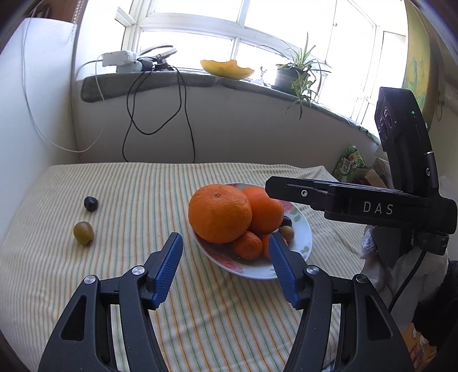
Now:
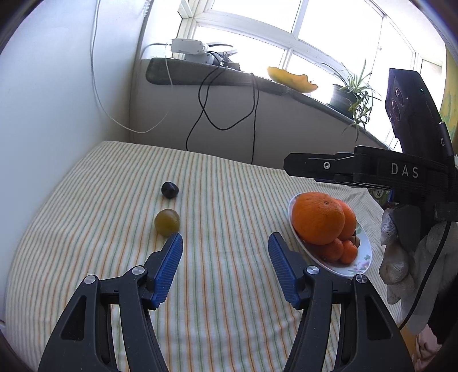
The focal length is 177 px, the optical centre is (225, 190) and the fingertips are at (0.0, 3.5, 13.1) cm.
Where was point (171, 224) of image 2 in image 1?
[84, 235]
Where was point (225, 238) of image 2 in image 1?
[132, 242]
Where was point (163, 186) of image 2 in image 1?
[84, 201]
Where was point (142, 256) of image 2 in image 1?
[67, 264]
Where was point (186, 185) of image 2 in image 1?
[106, 196]
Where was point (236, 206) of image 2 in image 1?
[149, 209]
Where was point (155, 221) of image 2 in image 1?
[74, 234]
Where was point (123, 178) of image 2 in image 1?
[59, 199]
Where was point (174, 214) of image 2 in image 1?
[87, 225]
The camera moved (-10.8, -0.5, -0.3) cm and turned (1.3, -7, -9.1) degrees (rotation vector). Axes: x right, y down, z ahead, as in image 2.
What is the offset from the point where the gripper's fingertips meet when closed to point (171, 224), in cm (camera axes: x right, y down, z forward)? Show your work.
In image 1: (84, 235)
Lens distortion: too large to triangulate
Estimated depth ≈ 19.2 cm
Right of the camera ≈ -6.2 cm
Down from the camera ≈ 3.9 cm
From the fingertips = (right, down, depth) − fingertips = (-6.2, 3.9, 19.2) − (0.0, 3.5, 13.1) = (-6.2, 0.4, 6.1) cm
Would closing now pinch that exact spot? no
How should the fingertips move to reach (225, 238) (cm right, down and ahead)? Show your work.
In image 1: (132, 242)
Lens distortion: too large to triangulate
Estimated depth ≈ 21.9 cm
Right of the camera ≈ 0.0 cm
Down from the camera ≈ 6.1 cm
From the fingertips = (right, down, depth) − fingertips = (0.0, 6.1, 21.9) − (0.0, 3.5, 13.1) = (0.0, 2.6, 8.8) cm
Would closing now pinch that exact spot? no
